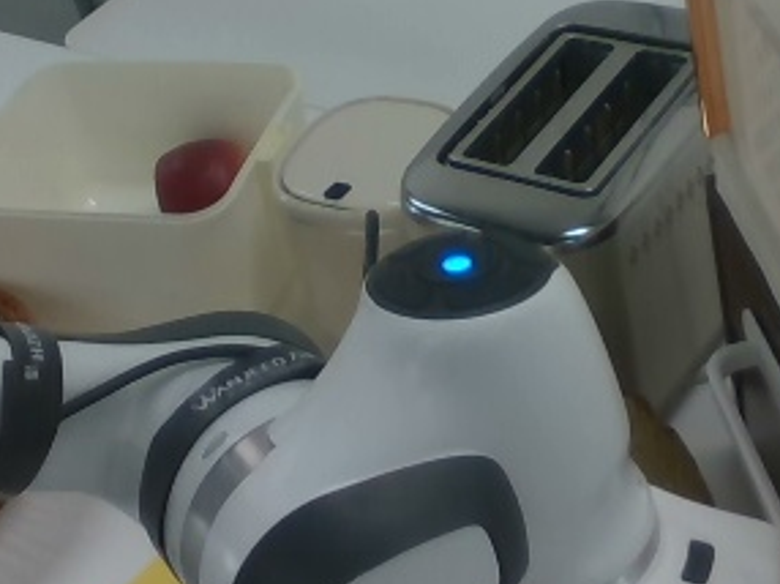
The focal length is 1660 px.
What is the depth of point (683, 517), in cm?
65.7
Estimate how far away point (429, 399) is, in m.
0.574
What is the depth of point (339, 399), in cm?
58.3
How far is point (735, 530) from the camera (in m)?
0.651
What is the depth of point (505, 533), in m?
0.584
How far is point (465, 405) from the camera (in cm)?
57.6
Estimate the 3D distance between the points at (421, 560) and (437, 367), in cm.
6.5
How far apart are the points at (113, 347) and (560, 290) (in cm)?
18.3
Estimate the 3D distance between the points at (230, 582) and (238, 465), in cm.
4.3
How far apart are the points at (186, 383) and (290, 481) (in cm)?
8.7
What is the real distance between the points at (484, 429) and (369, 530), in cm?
5.4
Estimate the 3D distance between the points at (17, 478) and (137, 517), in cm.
5.2
